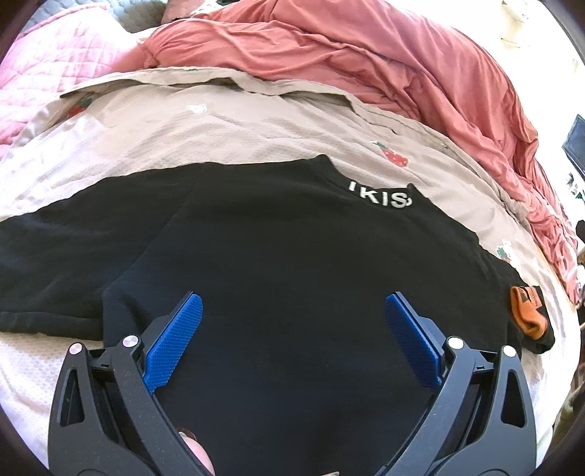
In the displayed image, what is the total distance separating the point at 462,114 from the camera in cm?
41.5

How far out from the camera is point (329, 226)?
0.191 m

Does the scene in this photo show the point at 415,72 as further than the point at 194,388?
Yes

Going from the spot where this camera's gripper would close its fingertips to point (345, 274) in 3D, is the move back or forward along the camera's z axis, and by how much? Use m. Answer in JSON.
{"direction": "forward", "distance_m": 0.035}

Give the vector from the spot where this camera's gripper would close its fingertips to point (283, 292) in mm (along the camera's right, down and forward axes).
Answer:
(-5, 3, 13)

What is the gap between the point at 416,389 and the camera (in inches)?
4.50

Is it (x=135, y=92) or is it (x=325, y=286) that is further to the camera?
(x=135, y=92)

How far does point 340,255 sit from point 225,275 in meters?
0.089

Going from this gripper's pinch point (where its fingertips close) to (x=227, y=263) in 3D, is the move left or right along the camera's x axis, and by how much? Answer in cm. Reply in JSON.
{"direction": "left", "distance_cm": 4.3}

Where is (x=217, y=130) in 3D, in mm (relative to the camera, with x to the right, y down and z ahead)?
(-94, -130, 251)

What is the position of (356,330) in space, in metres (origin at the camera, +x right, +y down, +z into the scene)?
(0.043, 0.065, 0.138)

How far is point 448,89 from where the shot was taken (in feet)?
1.238

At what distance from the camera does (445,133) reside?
0.431 metres

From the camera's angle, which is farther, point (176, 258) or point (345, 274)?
point (345, 274)

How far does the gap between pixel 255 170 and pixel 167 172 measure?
8.5 centimetres

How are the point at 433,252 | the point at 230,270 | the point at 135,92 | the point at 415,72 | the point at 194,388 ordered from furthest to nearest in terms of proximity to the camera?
1. the point at 415,72
2. the point at 135,92
3. the point at 433,252
4. the point at 230,270
5. the point at 194,388

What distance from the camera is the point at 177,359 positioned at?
7.8cm

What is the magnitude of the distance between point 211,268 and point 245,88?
0.369 m

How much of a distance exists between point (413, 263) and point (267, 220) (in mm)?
142

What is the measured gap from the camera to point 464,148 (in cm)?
41.6

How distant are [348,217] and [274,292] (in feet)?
0.341

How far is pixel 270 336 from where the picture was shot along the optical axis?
122 millimetres

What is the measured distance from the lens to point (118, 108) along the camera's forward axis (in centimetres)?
23.6

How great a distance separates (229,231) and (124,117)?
10.90 inches

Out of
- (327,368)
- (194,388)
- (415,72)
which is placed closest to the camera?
(194,388)

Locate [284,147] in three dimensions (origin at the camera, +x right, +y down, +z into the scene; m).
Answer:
(-0.009, -0.102, 0.253)

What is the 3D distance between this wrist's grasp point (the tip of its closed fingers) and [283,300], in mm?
13
